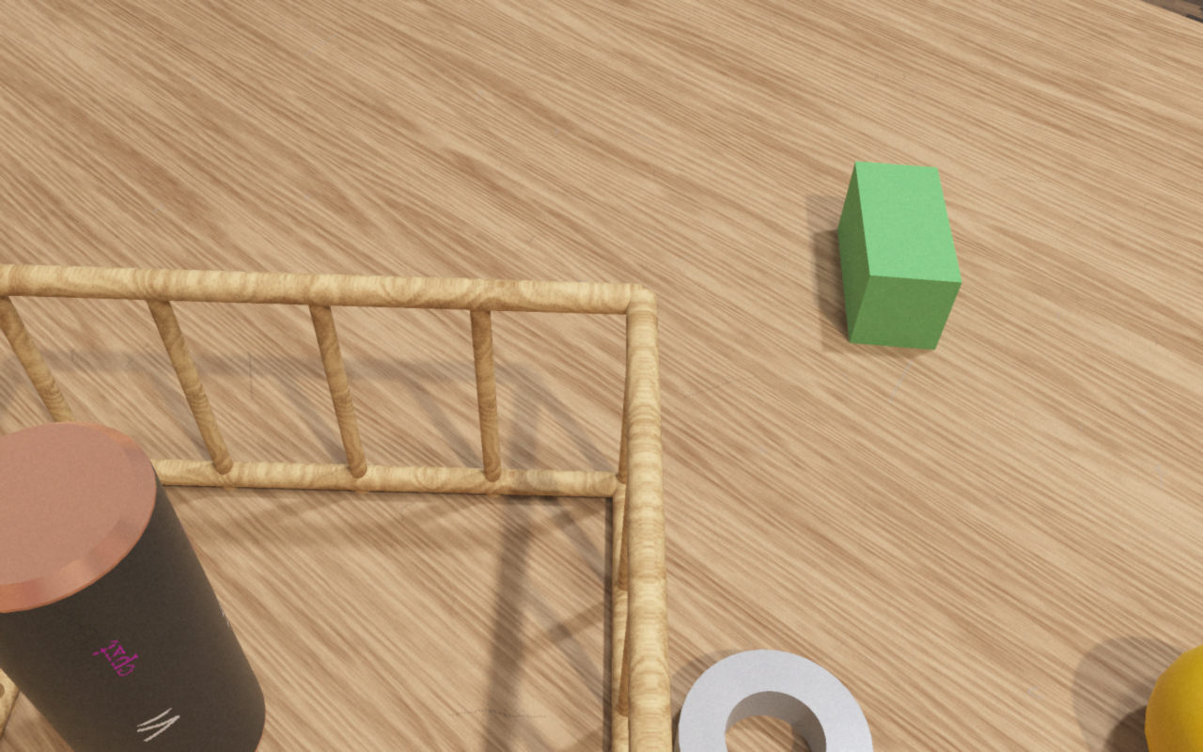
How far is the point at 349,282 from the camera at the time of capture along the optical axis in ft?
1.061

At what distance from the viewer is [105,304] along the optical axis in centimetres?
47.0

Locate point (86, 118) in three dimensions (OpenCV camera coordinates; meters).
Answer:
(-0.278, -0.139, 0.561)

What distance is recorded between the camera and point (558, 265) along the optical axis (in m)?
0.496

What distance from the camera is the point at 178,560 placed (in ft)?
0.859

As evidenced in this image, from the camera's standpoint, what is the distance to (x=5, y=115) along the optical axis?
0.561m

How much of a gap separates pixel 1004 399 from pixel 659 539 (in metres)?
0.244

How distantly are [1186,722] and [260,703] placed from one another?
0.286 meters

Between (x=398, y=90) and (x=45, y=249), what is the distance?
0.668 feet

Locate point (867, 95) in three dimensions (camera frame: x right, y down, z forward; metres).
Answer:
(0.153, -0.162, 0.600)

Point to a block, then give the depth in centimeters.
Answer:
(897, 256), 44.6 centimeters

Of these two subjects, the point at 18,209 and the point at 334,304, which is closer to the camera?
the point at 334,304

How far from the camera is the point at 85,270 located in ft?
1.060

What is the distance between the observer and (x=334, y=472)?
1.307 ft

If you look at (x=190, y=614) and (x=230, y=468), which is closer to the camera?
(x=190, y=614)

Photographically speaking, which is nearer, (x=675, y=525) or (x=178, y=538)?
(x=178, y=538)

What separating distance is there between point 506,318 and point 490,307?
14.6cm

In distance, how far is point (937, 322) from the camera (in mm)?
455
